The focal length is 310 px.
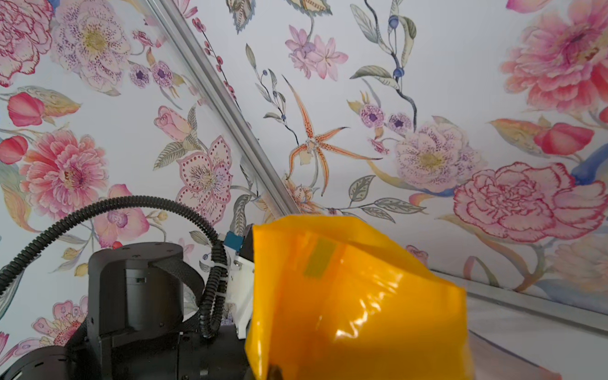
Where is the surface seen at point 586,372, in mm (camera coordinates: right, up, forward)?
(341, -212, 421)

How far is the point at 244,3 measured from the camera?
458 mm

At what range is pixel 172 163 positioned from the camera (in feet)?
1.843

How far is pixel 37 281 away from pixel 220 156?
378 mm

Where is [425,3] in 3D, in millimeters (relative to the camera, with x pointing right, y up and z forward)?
(122, 179, 351)

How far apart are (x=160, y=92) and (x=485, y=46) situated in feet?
1.586

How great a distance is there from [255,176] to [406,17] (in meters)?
0.434

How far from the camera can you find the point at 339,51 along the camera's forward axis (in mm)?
434

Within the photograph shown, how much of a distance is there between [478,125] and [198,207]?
479mm

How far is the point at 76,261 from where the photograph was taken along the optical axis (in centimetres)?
45.2

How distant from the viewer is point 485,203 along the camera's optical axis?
477mm

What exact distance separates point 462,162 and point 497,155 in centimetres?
4.1

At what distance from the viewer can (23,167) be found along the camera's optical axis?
39.7 centimetres

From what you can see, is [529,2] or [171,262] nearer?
[171,262]

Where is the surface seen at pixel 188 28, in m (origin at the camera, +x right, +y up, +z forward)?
(-0.210, 0.271, 0.544)

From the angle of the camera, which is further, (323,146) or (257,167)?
(257,167)

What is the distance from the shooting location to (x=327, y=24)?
0.418 m

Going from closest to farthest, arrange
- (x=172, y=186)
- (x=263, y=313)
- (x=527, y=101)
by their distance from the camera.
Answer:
1. (x=263, y=313)
2. (x=527, y=101)
3. (x=172, y=186)

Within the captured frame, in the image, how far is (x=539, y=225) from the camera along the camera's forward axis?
1.488ft

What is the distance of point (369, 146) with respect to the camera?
52.0cm

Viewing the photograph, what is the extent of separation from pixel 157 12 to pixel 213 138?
0.224 meters

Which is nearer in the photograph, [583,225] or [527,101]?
[527,101]

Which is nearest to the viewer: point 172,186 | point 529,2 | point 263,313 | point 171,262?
point 263,313
